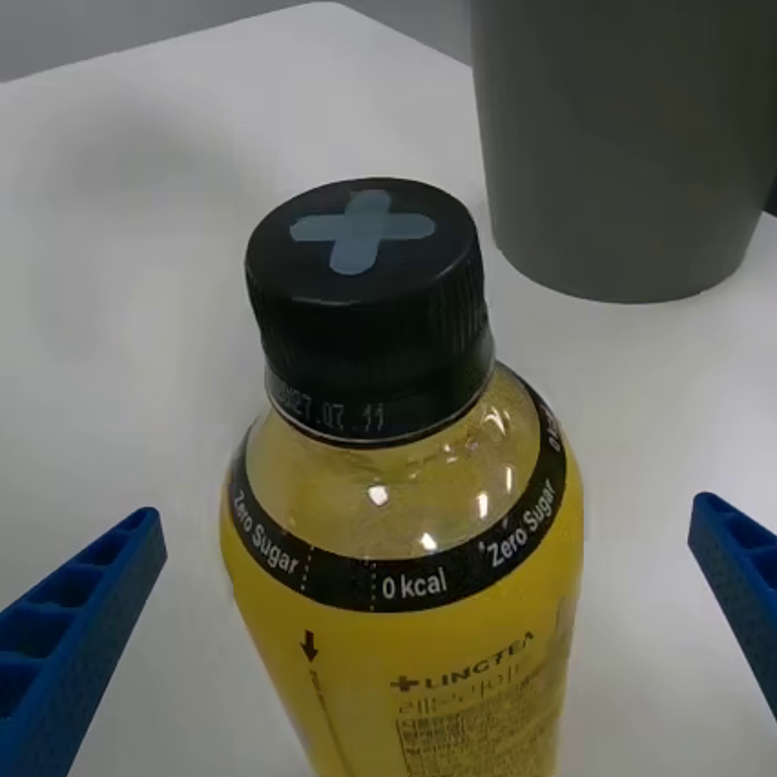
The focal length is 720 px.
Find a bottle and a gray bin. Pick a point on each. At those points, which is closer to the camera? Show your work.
Bottle: at (391, 528), depth ≈ 9.8 cm
Gray bin: at (639, 35), depth ≈ 28.8 cm
Comparison: 9.8 < 28.8
Closer to the camera: bottle
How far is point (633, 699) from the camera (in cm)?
23.9
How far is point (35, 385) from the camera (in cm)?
37.1
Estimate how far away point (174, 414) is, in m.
0.35
